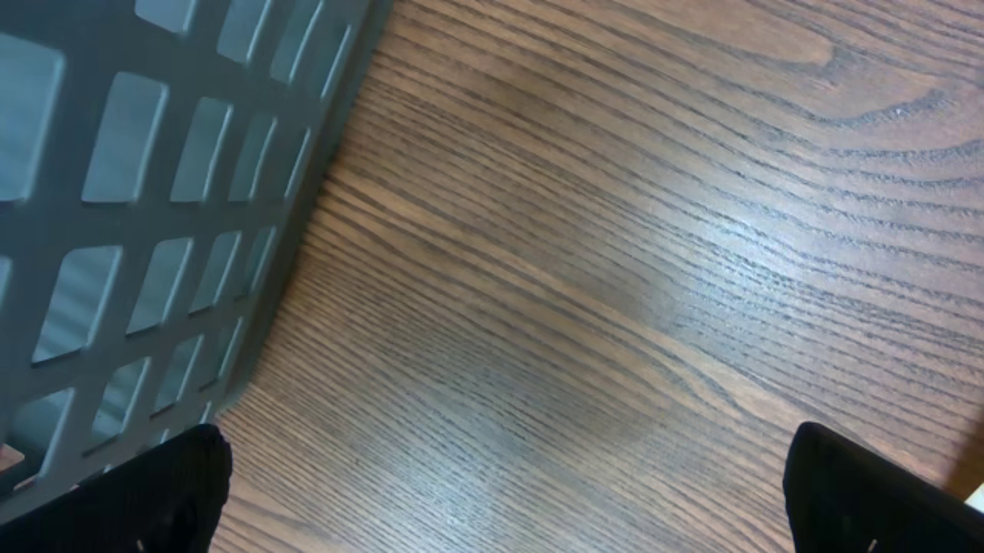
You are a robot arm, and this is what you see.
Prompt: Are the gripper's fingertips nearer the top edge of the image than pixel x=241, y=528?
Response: Yes

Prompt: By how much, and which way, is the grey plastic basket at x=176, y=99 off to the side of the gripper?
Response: Left by 6.9 cm

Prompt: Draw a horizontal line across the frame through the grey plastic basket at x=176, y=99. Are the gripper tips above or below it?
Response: Below

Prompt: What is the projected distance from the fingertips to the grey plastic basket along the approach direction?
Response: ~4.4 cm

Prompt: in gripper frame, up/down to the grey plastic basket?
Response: Up by 6.0 cm

